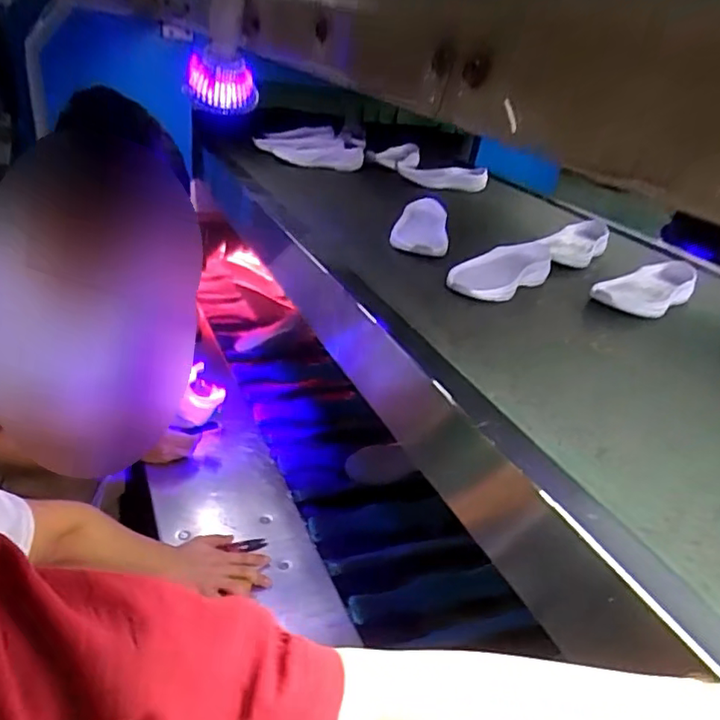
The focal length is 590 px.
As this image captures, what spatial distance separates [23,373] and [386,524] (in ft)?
2.441

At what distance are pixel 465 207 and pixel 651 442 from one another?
108.1cm

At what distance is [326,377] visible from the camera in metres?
1.612

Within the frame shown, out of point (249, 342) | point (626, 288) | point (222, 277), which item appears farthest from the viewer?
point (222, 277)

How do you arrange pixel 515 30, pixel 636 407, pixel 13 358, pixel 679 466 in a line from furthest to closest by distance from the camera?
pixel 13 358 → pixel 636 407 → pixel 679 466 → pixel 515 30

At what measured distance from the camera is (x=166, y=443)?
3.457ft

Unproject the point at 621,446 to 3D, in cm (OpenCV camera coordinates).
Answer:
(23.4, 8.3, 54.4)

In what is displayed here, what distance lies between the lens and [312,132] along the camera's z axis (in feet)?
5.918

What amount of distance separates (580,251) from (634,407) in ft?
1.920

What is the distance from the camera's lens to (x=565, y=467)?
0.497 meters

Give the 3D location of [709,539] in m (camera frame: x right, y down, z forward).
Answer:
(0.261, 0.138, 0.442)

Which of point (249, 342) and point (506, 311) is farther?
point (249, 342)

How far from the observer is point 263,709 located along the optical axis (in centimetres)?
20.3

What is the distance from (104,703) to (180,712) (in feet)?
0.082

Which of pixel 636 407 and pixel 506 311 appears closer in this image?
pixel 636 407

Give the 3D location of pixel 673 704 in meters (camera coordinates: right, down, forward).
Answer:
(0.143, 0.158, 0.254)

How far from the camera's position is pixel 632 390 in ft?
2.157

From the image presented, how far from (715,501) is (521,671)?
0.311m

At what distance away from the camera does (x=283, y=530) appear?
0.988 meters

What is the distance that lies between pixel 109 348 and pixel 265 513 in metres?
0.418

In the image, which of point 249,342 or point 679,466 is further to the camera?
point 249,342

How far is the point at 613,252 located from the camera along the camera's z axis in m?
1.208

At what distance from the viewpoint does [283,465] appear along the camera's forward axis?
4.029 ft
